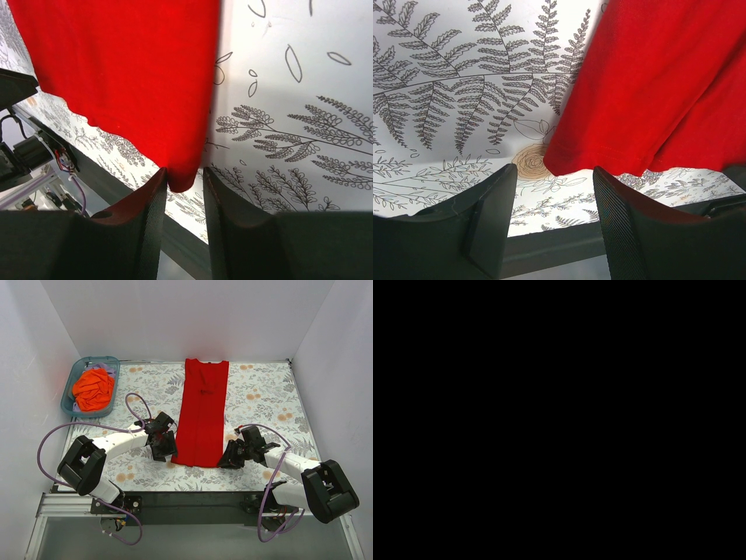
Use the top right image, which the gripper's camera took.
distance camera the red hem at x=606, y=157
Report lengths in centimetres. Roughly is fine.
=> 17 centimeters.
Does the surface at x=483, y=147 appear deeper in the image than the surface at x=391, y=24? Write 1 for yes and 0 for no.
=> 1
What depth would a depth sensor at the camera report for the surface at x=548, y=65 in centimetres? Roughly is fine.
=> 12 centimeters.
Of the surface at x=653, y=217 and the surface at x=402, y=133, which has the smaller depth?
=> The surface at x=653, y=217.
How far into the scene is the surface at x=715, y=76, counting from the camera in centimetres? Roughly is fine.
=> 15 centimeters.
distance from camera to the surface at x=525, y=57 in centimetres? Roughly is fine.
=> 11 centimeters.
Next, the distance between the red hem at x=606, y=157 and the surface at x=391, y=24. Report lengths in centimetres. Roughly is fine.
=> 15 centimeters.
